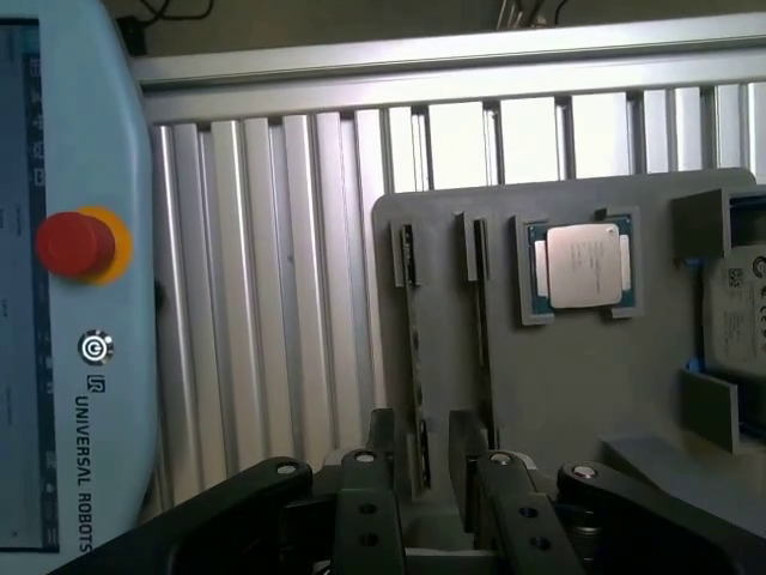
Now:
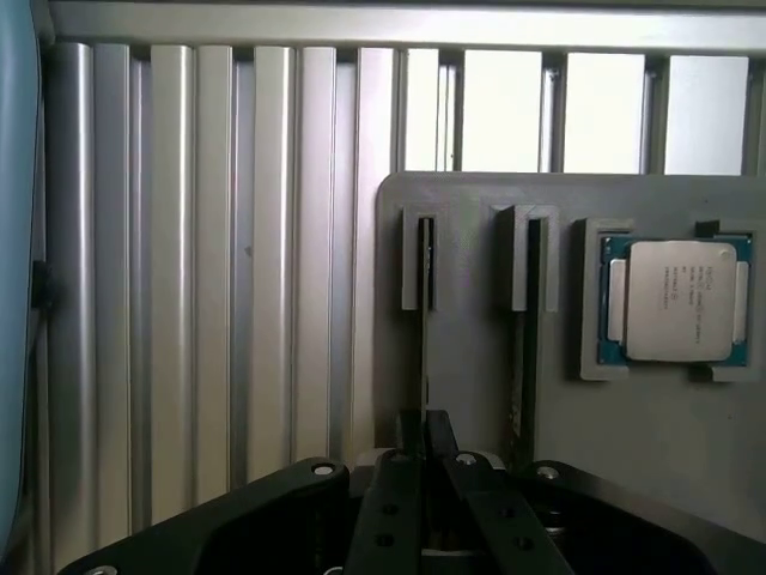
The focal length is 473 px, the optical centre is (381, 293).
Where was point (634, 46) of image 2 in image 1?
[544, 91]
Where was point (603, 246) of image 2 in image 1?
[529, 232]
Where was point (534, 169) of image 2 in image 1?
[482, 182]
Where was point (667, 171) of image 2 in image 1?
[577, 175]
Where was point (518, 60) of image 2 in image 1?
[466, 108]
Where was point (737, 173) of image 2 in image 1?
[625, 173]
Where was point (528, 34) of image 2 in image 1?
[470, 90]
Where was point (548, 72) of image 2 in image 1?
[490, 112]
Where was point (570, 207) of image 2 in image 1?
[506, 208]
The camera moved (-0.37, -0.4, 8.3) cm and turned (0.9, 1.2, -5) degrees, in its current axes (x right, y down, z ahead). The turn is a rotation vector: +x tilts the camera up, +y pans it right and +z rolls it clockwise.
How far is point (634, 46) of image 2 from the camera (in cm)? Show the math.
Same point in image 1: (544, 91)
Lens distortion: small
With the camera's turn undone = (544, 91) rotated by (-0.9, -1.2, 5) degrees = (548, 115)
Parallax in x = 548 - 634 = -86 px
Pixels from centre = 548 - 381 = 167 px
Depth = (focal length · move right - pixels from centre · move ahead) / parallax = (473 · (-0.37) - 167 · 8.3) / (-86) = (-175.01 - 1386.1) / (-86) = -1561.11 / (-86) = 18.2 cm
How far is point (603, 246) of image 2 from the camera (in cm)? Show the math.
Same point in image 1: (529, 232)
Lens distortion: small
With the camera's turn undone = (529, 232) rotated by (-0.9, -1.2, 5) degrees = (522, 252)
Parallax in x = 522 - 603 = -81 px
Pixels from centre = 522 - 381 = 141 px
Depth = (focal length · move right - pixels from centre · move ahead) / parallax = (473 · (-0.37) - 141 · 8.3) / (-81) = (-175.01 - 1170.3) / (-81) = -1345.31 / (-81) = 16.6 cm
